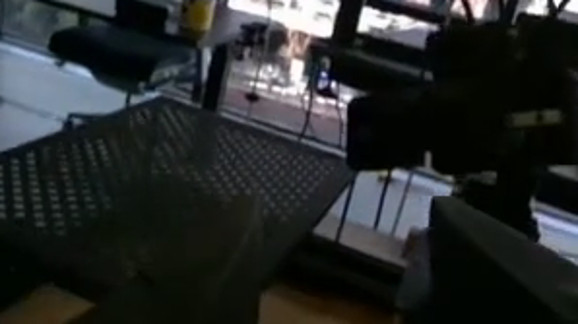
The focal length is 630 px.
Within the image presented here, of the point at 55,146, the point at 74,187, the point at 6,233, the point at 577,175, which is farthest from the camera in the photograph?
the point at 577,175

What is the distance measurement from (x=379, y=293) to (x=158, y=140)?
290 millimetres

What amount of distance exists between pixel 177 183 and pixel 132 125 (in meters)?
0.117

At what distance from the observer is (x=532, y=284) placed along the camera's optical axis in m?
0.073

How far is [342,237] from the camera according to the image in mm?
764

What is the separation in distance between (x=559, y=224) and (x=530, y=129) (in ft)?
2.175

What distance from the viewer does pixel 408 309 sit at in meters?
0.650

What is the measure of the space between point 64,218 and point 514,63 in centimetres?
33.1

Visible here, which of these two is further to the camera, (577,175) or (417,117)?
(577,175)

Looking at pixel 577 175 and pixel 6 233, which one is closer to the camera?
pixel 6 233

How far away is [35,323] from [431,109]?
0.372m

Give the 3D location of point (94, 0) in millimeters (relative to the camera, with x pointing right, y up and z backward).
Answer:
(-686, 566, -2164)

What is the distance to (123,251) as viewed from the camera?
1.263 ft

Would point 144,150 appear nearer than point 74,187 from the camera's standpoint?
No

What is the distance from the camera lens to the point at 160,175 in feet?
1.607

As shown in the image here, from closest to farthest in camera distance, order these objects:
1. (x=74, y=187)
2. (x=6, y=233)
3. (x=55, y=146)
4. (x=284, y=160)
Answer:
1. (x=6, y=233)
2. (x=74, y=187)
3. (x=55, y=146)
4. (x=284, y=160)

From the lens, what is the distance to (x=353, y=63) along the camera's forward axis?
1.146m

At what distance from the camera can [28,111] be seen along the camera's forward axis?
10.451 feet

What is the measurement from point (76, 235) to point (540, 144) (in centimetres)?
30.5

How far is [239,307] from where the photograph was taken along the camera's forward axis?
8.4cm

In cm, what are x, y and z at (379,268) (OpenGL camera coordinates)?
(10.1, -11.9, -71.7)

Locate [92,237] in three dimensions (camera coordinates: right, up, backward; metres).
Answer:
(-0.122, -0.046, -0.391)

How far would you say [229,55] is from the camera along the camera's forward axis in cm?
230.6
